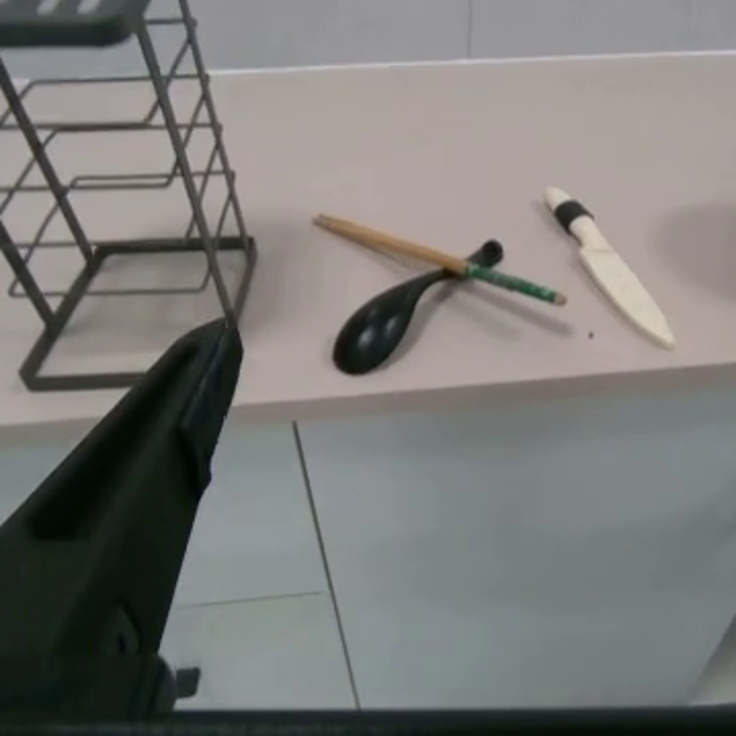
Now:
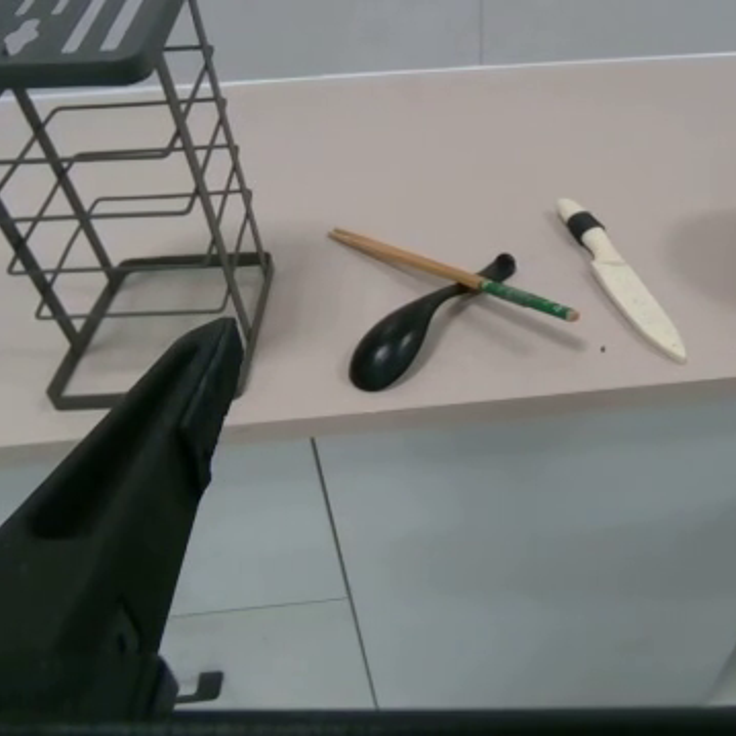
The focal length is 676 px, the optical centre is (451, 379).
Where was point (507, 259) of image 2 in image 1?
[494, 245]
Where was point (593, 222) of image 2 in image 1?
[581, 211]
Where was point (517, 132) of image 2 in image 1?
[505, 123]
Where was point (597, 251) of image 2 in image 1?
[585, 239]
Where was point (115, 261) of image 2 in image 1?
[93, 241]
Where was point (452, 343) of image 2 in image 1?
[437, 327]
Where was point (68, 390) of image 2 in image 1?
[42, 371]
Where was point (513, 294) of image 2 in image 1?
[500, 279]
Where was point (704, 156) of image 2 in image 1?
[692, 150]
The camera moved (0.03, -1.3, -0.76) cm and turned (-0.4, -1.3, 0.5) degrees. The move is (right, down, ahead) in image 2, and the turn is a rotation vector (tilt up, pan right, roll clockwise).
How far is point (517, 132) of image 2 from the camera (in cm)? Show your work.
Match in image 1: (505, 123)
Lens distortion: small
Without the rotation = (505, 123) rotated by (0.4, 1.3, -0.5) degrees = (518, 117)
Shift in y = 117 − 132 = -15 px
Pixels from centre = 117 − 379 = -262 px
Depth = (focal length × move down − pixels from centre × move ahead) ÷ shift = (676 × (-1.3) − (-262) × (-0.76)) ÷ (-15) = (-878.8 − 199.12) ÷ (-15) = -1077.92 ÷ (-15) = 71.9 cm
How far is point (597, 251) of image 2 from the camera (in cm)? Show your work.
Match in image 1: (585, 239)
Lens distortion: small
Without the rotation = (585, 239) rotated by (0.4, 1.3, -0.5) degrees = (600, 232)
Shift in y = 232 − 251 = -19 px
Pixels from centre = 232 − 379 = -147 px
Depth = (focal length × move down − pixels from centre × move ahead) ÷ shift = (676 × (-1.3) − (-147) × (-0.76)) ÷ (-19) = (-878.8 − 111.72) ÷ (-19) = -990.52 ÷ (-19) = 52.1 cm
